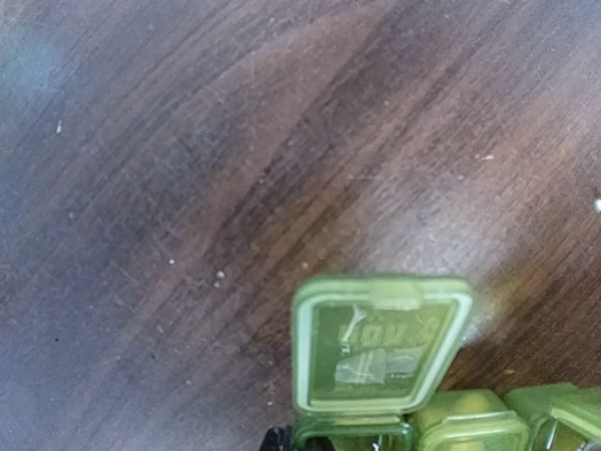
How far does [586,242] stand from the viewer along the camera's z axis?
91 mm

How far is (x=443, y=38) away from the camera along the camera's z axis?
92 millimetres

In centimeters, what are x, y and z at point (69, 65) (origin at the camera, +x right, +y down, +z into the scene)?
(-7.4, -5.3, 10.3)

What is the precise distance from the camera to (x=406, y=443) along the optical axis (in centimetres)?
7.7

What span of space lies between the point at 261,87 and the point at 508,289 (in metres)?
0.09

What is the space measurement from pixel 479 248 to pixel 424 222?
1.7cm

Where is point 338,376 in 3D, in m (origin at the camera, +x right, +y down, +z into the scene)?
(0.007, 0.029, 0.069)

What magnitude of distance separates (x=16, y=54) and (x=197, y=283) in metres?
0.11

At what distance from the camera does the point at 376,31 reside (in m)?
0.09

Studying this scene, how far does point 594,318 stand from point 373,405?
0.252 feet

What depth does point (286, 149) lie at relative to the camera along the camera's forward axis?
9.8 centimetres

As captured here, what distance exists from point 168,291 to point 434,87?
0.300 feet

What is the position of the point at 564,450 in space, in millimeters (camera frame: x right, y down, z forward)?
(63, 52, 66)

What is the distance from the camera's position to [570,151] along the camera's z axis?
9.0 centimetres

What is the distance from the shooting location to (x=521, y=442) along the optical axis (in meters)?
0.07

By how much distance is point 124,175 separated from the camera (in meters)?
0.10

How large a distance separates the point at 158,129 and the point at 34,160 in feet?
0.16

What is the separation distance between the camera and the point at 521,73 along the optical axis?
90 millimetres
